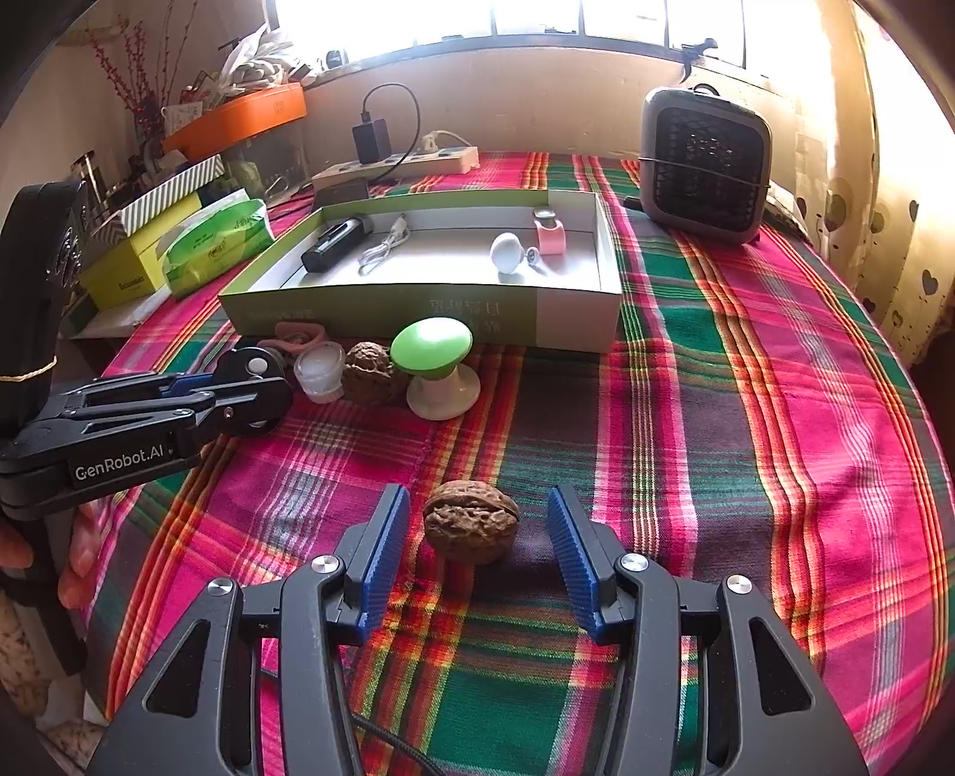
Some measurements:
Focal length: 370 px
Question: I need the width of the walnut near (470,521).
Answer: 1.2 in.

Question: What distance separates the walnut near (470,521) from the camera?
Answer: 4.0 in.

